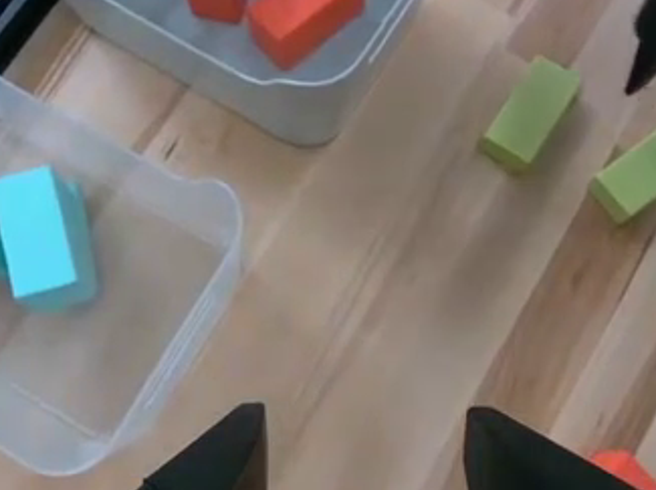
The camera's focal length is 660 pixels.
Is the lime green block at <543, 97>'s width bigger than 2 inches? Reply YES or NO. NO
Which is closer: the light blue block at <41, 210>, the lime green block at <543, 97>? light blue block
